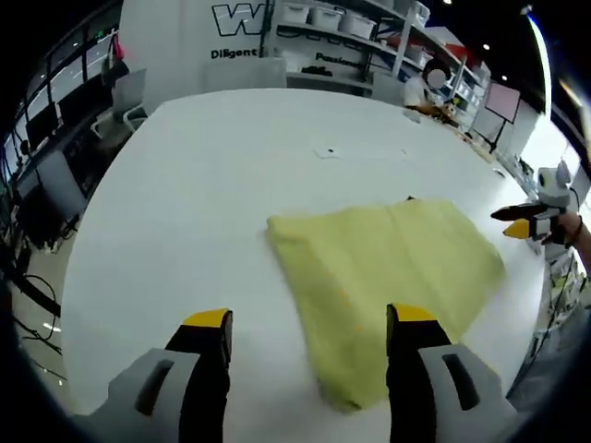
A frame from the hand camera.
Input: Tell me: the table at (185,212) or the surface at (315,200), which is nearer the camera? Return JSON.
Output: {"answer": "table at (185,212)"}
Input: Tell me: the surface at (347,57) or the surface at (459,301), which is nearer the camera? Return JSON.
Output: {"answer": "surface at (459,301)"}
Input: Tell me: the garment at (388,277) or the surface at (402,235), which is nearer the camera? Return JSON.
Output: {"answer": "garment at (388,277)"}
Input: Tell me: the surface at (428,309) or the surface at (448,183), which is nearer the camera? Return JSON.
Output: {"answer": "surface at (428,309)"}
Input: What's the depth to the surface at (296,239), in m? Return JSON.
Output: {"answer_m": 0.199}
Input: Calculate the distance from the surface at (315,200) to the surface at (428,309). In m, please. Return JSON.
Output: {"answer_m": 0.203}
